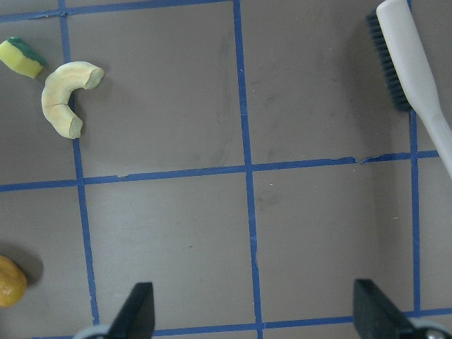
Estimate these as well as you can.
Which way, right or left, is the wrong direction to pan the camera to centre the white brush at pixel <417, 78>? left
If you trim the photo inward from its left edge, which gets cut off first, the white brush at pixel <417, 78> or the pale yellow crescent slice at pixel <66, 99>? the pale yellow crescent slice
